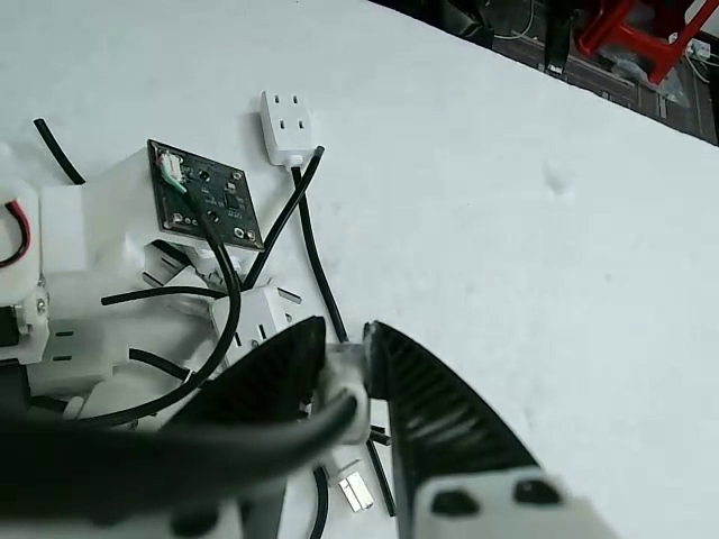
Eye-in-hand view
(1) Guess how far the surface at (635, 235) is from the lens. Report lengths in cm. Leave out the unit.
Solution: 37.8
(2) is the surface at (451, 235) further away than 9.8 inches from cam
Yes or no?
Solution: yes
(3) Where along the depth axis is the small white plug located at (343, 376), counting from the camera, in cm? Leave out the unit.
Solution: 12.6
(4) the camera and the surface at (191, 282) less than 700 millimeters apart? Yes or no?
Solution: yes
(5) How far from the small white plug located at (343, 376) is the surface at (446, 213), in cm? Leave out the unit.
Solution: 23.4
